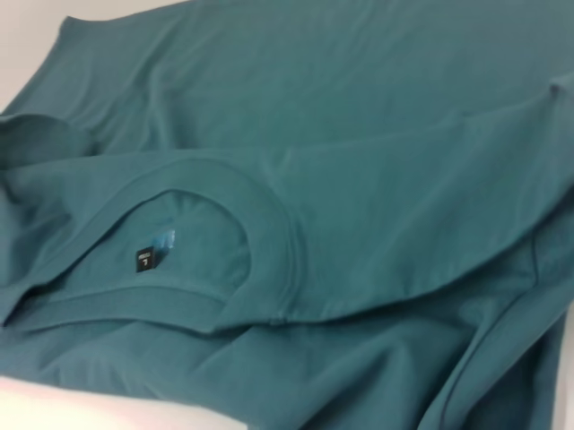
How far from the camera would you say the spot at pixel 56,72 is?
about 0.592 meters

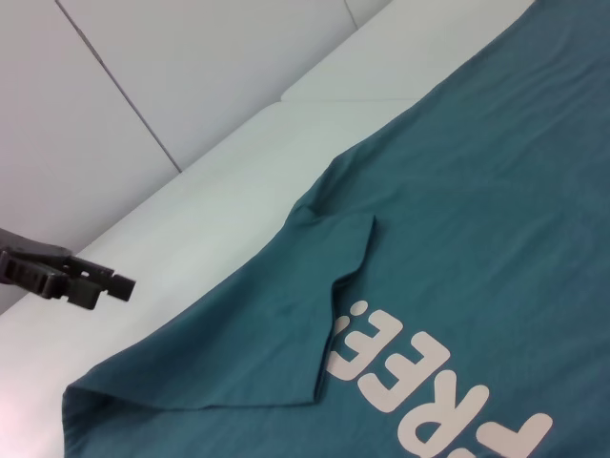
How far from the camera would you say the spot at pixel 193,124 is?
about 0.869 meters

